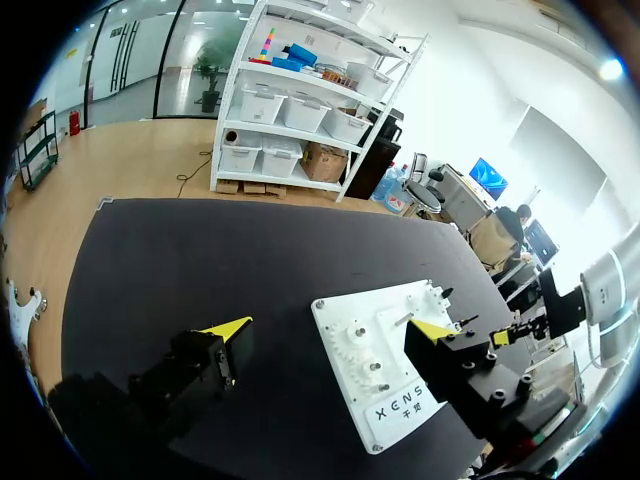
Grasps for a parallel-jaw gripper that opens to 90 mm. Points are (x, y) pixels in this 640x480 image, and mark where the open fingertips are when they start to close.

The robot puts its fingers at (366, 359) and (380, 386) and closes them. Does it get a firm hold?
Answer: No

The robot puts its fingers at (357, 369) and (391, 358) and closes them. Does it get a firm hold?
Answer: Yes

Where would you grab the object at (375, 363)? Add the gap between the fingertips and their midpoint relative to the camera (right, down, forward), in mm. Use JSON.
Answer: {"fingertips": [[368, 353], [383, 378]], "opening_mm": 46, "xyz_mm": [66, 173, 258]}

